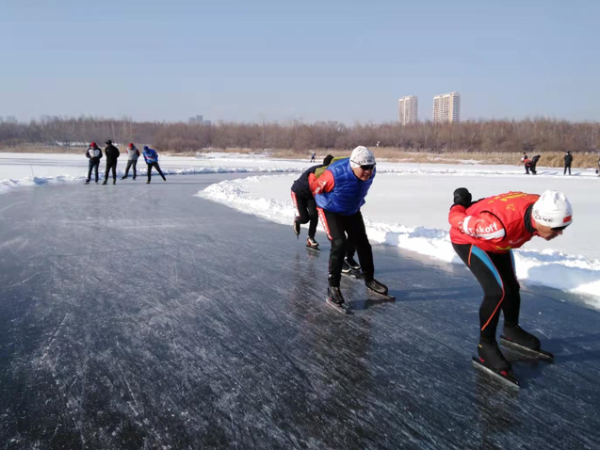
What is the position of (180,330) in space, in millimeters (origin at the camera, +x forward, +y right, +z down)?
(4001, -990, 877)

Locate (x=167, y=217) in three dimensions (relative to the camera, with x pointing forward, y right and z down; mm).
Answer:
(10375, -2848, -152)

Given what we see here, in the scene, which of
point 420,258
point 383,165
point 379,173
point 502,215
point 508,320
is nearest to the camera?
point 502,215

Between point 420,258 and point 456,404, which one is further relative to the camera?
point 420,258

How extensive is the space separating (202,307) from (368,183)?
203 cm

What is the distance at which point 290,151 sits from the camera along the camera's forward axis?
7702cm

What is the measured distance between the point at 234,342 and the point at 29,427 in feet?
4.97

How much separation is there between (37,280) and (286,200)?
865 cm

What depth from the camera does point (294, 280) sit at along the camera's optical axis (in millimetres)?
5677

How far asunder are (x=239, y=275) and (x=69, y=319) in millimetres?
2048

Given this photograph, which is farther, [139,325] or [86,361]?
[139,325]

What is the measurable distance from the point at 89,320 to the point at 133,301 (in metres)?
0.58

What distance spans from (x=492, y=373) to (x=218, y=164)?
130 feet

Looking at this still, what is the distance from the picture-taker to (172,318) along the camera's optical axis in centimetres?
430

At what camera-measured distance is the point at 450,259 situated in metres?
6.66

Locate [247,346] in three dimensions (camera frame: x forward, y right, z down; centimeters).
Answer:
(368, -40, 93)

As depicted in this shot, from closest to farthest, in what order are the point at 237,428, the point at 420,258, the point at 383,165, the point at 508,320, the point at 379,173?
1. the point at 237,428
2. the point at 508,320
3. the point at 420,258
4. the point at 379,173
5. the point at 383,165

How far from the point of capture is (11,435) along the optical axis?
2513 millimetres

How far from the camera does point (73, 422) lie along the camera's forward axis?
8.66 feet

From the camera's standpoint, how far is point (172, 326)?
4.11m

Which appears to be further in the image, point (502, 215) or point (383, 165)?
point (383, 165)

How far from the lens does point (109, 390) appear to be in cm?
299

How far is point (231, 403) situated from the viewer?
2.85m
